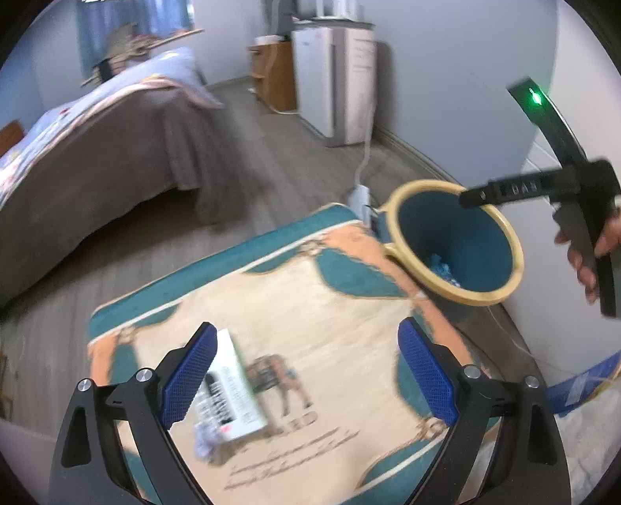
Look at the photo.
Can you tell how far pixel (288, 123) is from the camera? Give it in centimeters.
About 127.3 centimeters
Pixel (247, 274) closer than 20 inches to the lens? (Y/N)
Y
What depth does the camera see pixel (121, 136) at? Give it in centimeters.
About 47.6 centimeters
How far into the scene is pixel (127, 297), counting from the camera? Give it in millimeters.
About 314 millimeters
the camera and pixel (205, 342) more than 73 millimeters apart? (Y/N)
Y
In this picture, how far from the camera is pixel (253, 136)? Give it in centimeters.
About 118.5 centimeters
